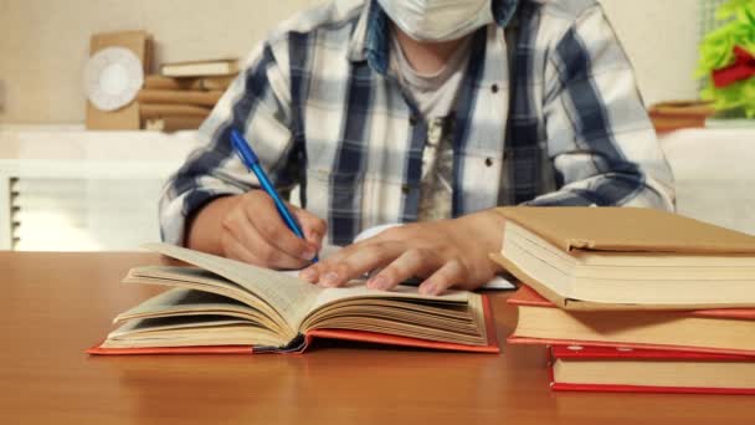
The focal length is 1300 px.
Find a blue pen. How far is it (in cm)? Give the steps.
Position in the image: (265, 182)
Endpoints: (231, 129), (316, 261)
Apparent span = √((316 - 231)² + (261 - 129)²) = 157 px
True span ≈ 13.7 cm
Distance = focal length × true span / apparent span = 1300 × 13.7 / 157 = 113.4 cm
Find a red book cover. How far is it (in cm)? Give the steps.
Position in the image: (322, 333)
Endpoints: (87, 352), (497, 337)
Apparent span = √((497 - 87)² + (352 - 337)²) = 410 px
True span ≈ 25.5 cm
Distance = focal length × true span / apparent span = 1300 × 25.5 / 410 = 80.9 cm
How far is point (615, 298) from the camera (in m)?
0.72
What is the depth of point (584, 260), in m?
0.72
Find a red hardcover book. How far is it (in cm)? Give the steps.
Position in the image: (286, 315)
Endpoints: (118, 315), (494, 326)
Apparent span = √((494 - 118)² + (326 - 315)²) = 376 px
True span ≈ 23.4 cm
Distance = focal length × true span / apparent span = 1300 × 23.4 / 376 = 80.9 cm
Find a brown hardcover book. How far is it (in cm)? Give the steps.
Position in the image: (179, 97)
Endpoints: (137, 96), (220, 97)
Apparent span = √((220 - 137)² + (97 - 96)²) = 83 px
True span ≈ 13.8 cm
Distance = focal length × true span / apparent span = 1300 × 13.8 / 83 = 216.1 cm
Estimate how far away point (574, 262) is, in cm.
71.9
